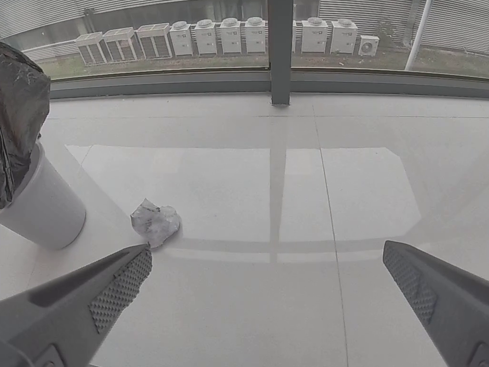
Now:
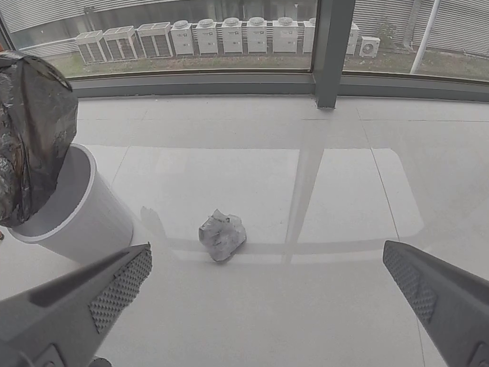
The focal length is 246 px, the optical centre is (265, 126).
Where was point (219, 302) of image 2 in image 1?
[150, 286]
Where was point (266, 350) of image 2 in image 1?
[186, 335]
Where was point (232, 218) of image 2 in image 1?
[167, 209]
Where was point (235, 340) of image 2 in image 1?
[159, 323]
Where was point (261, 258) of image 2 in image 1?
[192, 248]
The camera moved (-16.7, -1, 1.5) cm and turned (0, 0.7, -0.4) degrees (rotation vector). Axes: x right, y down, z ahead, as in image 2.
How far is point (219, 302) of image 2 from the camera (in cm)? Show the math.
In image 1: (150, 286)
Lens distortion: too large to triangulate
Estimated depth: about 43.8 cm
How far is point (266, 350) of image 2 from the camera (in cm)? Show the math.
In image 1: (186, 335)
Lens distortion: too large to triangulate
Estimated depth: about 37.1 cm
